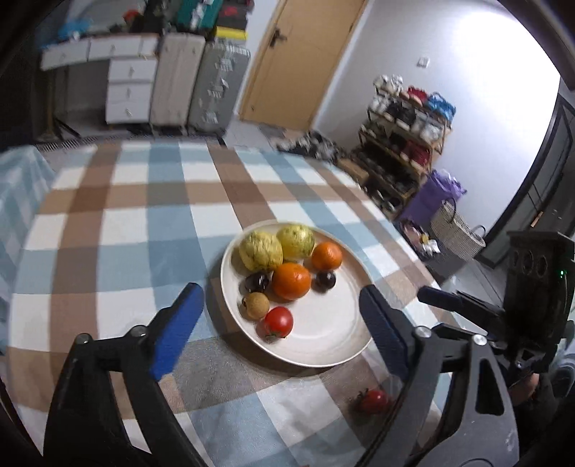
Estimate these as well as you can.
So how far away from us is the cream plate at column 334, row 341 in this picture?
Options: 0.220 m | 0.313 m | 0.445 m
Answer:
0.220 m
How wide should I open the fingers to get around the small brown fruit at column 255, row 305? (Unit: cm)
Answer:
2.4 cm
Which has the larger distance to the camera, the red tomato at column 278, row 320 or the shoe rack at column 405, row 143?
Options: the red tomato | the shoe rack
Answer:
the shoe rack
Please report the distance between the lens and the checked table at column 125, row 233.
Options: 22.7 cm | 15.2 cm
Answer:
22.7 cm
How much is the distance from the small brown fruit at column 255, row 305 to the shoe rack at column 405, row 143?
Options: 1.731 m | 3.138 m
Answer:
1.731 m
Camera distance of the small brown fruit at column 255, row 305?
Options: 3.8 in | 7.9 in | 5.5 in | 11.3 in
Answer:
7.9 in
